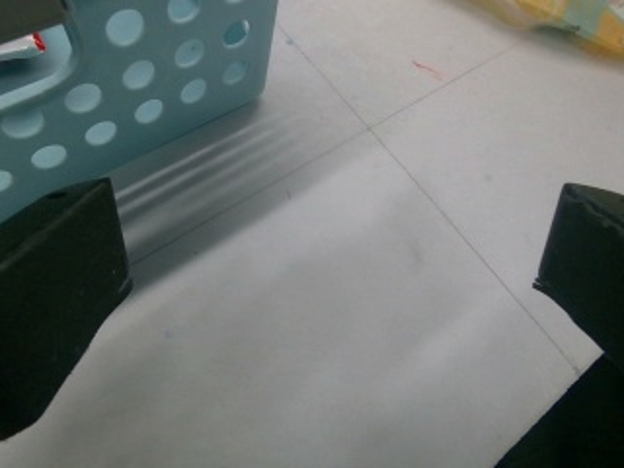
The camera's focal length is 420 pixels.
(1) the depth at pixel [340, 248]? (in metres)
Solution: 0.14
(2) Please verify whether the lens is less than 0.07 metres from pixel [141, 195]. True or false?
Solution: False
